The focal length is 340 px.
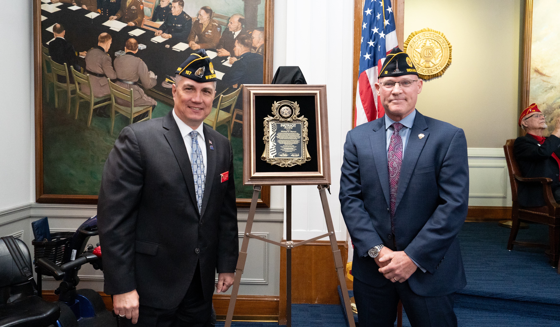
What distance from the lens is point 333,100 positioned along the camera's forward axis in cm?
290

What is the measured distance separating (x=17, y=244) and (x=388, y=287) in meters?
2.31

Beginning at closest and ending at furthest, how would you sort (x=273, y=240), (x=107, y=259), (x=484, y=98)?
(x=107, y=259)
(x=273, y=240)
(x=484, y=98)

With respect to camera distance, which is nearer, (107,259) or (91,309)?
(107,259)

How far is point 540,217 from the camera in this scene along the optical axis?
12.0 ft

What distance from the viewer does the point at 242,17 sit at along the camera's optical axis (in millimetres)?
2924

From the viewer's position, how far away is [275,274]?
10.0 ft

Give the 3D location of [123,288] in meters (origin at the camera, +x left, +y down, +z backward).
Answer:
(0.66, 0.52, -1.44)

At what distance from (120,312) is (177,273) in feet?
0.90

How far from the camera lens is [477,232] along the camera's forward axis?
4941 mm

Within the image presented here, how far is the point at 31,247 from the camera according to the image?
2984 mm

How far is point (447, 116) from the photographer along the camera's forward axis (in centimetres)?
582

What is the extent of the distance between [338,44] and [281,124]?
128 centimetres

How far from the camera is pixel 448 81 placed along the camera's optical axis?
5789 mm

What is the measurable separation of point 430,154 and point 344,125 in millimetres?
1330

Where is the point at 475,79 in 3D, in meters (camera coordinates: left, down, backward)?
(-3.27, -1.40, -5.74)

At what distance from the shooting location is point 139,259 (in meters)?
1.54

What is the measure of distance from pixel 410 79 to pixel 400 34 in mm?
1581

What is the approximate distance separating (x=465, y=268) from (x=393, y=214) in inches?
91.2

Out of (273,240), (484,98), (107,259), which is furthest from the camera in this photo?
(484,98)

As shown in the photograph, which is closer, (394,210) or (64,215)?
(394,210)

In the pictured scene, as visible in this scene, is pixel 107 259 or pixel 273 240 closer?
pixel 107 259

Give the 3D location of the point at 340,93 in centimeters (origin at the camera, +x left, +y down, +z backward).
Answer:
(-51, -59, -290)
